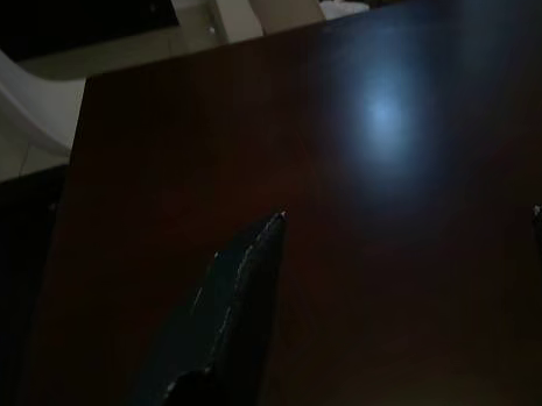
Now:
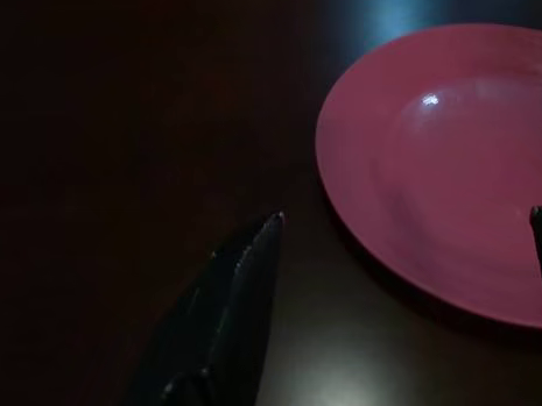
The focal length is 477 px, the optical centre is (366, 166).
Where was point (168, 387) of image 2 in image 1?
on the gripper
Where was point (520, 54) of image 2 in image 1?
out of view
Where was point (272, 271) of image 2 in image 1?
on the gripper
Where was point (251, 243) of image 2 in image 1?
on the gripper
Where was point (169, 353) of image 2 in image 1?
on the gripper
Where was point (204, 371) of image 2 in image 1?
on the gripper
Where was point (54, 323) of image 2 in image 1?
out of view
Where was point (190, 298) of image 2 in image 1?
on the gripper
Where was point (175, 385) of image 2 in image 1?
on the gripper
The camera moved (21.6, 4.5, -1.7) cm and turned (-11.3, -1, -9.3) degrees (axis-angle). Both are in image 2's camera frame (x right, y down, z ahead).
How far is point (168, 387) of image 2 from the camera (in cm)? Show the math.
In image 1: it moves with the camera, so can't triangulate
Estimated depth ≈ 6.3 cm
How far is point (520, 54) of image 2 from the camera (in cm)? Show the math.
In image 1: out of view, so can't triangulate
Estimated depth ≈ 28.9 cm
